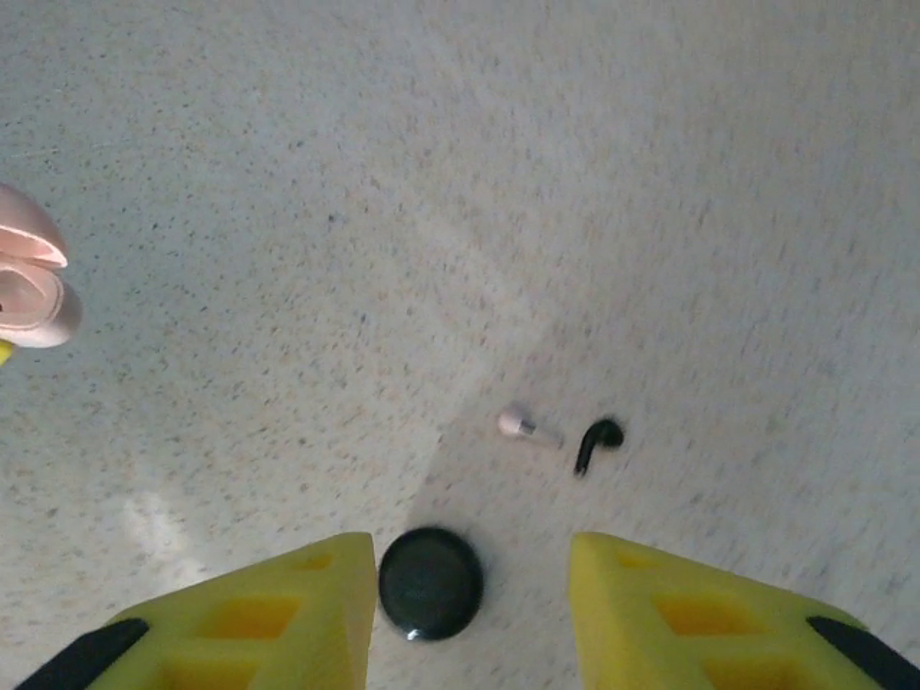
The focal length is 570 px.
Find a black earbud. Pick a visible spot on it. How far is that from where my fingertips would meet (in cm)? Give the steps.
Where the fingertips would meet: at (470, 559), depth ≈ 9.3 cm
Black earbud: at (595, 440), depth ≈ 27.6 cm
Forward = object depth − fingertip depth = 27.6 − 9.3 = 18.3 cm
Right of the fingertips ≈ 6.4 cm
Down from the fingertips ≈ 0.9 cm
Total distance = √(forward² + right² + down²) = √(18.3² + 6.4² + 0.9²) = 19.4 cm
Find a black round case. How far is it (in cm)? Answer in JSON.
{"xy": [429, 581], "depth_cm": 24.7}
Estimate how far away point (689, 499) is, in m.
0.268
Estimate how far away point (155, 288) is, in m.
0.337
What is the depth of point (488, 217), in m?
0.333
